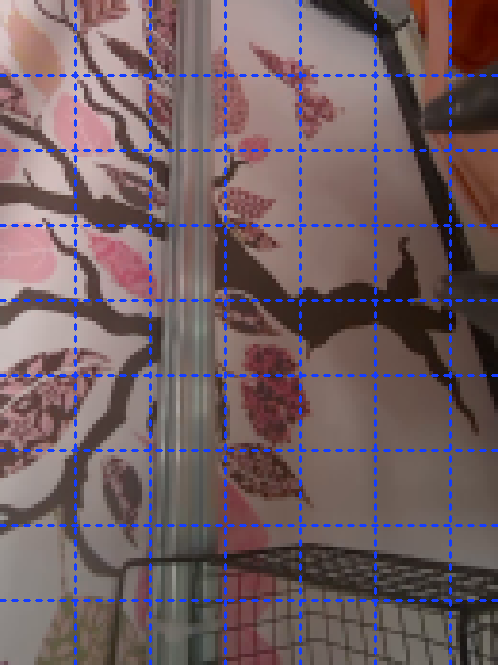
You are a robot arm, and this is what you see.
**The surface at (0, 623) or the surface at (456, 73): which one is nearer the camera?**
Between the surface at (0, 623) and the surface at (456, 73), the one closer to the camera is the surface at (0, 623).

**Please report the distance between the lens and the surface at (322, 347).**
In this image, the depth of the surface at (322, 347) is roughly 486 millimeters.

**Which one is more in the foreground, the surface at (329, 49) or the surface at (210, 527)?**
Between the surface at (329, 49) and the surface at (210, 527), the one more in the foreground is the surface at (210, 527).

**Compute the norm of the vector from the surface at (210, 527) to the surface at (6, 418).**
Measured point to point, the surface at (210, 527) and the surface at (6, 418) are 138 millimeters apart.

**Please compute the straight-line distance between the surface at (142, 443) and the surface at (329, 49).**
A straight line from the surface at (142, 443) to the surface at (329, 49) would be 705 millimeters long.

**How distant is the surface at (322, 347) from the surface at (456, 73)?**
distance from the surface at (456, 73) to the surface at (322, 347) is roughly 289 millimeters

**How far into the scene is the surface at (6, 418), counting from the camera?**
The scene depth at the surface at (6, 418) is 282 millimeters.

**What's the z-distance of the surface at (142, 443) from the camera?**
In this image, the depth of the surface at (142, 443) is roughly 335 millimeters.

